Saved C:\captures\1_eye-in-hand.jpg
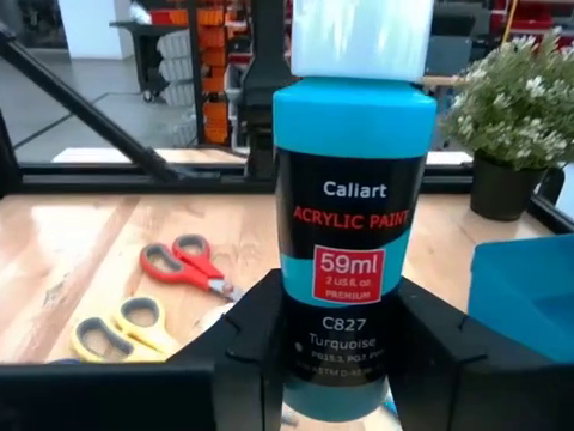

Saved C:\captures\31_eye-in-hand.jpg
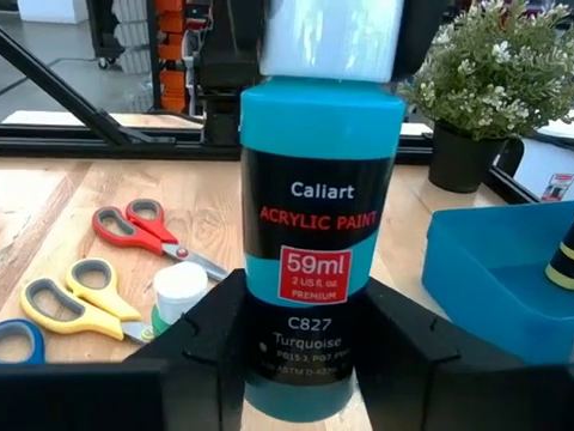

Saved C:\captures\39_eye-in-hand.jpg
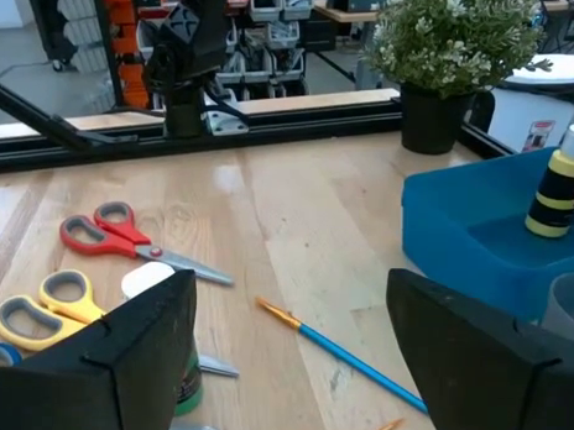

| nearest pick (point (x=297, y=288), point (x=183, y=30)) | point (x=297, y=288) |
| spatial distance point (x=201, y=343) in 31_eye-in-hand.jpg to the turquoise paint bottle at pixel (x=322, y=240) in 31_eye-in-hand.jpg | 1.2 in |
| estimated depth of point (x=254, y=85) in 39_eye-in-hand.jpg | 82.3 in |
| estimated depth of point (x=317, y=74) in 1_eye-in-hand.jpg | 2.8 in |
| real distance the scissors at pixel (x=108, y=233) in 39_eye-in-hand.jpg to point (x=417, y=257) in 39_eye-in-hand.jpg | 11.1 in |
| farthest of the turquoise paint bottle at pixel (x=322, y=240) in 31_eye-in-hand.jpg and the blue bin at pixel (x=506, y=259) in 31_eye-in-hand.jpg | the blue bin |
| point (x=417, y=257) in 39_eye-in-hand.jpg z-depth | 13.6 in |
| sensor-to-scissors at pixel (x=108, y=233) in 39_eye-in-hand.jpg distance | 14.6 in |
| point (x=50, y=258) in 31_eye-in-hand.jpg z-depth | 13.2 in |
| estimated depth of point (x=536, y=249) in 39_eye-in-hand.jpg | 14.7 in |
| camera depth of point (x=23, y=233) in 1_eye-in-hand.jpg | 17.8 in |
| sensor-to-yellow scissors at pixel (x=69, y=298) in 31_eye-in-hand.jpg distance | 11.3 in |
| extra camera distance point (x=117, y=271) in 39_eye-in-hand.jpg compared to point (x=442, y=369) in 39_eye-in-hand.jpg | 10.1 in |
